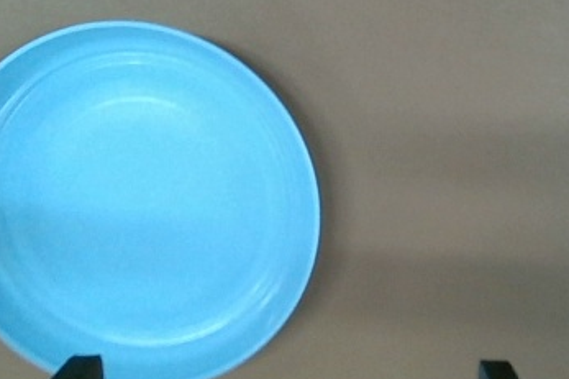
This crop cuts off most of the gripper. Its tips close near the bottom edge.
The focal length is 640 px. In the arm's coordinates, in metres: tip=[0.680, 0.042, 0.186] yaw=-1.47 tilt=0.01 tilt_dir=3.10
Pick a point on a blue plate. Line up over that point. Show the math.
Blue plate: pixel (128, 199)
Where the gripper would land: (315, 214)
Error right in the image ≈ -0.103 m
Error up in the image ≈ 0.007 m
Image right, in the arm's axes = (cos(yaw), sin(yaw)) = (cos(-1.47), sin(-1.47)) = (0.101, -0.995)
Image up, in the arm's axes = (-sin(yaw), cos(yaw)) = (0.995, 0.101)
Move = error right × image right + error up × image up = -0.103 × (0.101, -0.995) + 0.007 × (0.995, 0.101) = (-0.003, 0.103) m
Goal = tip + move = (0.680, 0.042) + (-0.003, 0.103) = (0.677, 0.145) m
Length of the move = √((-0.003)² + 0.103²) = 0.103 m
Lined up before the move (within 0.02 m)? 0.103 ≥ 0.02, so no
